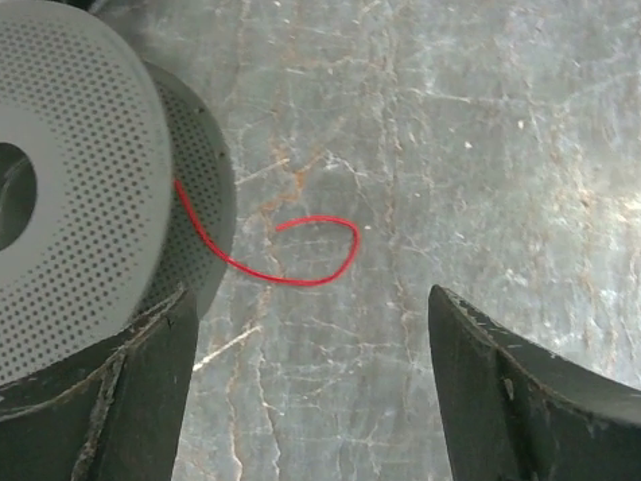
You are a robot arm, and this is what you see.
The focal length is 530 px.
The camera is separated from the spool at pixel (31,235) by 0.241 meters.
